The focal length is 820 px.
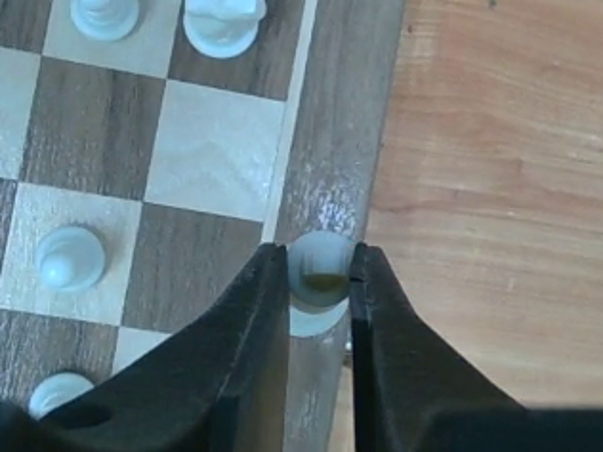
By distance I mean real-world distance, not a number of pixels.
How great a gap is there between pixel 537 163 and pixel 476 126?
0.021 metres

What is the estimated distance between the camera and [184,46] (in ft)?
0.661

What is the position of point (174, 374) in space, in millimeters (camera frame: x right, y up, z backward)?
(-13, -16, -89)

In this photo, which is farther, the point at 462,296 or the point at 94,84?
the point at 462,296

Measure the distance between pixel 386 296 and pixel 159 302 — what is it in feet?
0.330

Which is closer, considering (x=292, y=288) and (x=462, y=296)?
(x=292, y=288)

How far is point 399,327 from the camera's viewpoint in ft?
0.341

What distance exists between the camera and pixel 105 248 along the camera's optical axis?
20.2 centimetres

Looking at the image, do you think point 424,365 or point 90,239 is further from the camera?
point 90,239

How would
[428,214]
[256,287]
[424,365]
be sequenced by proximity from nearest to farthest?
[424,365], [256,287], [428,214]

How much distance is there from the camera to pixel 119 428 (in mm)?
73

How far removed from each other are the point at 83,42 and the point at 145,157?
0.031m

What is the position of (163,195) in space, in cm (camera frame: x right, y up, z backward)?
(-3.3, 0.8, -20.3)

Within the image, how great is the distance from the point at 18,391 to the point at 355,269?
10.8cm

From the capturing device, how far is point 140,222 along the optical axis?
0.203 meters

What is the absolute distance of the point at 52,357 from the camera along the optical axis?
0.203m

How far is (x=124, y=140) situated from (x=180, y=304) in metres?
0.042

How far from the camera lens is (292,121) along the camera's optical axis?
20.5 centimetres

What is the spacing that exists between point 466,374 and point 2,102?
14.8 cm

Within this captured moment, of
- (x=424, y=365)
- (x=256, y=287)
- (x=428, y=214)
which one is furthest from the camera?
(x=428, y=214)

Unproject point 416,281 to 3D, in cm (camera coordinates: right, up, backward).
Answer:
(3.3, -1.6, -23.6)

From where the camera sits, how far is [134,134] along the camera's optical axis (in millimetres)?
202

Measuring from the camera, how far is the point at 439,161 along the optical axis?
0.234 metres
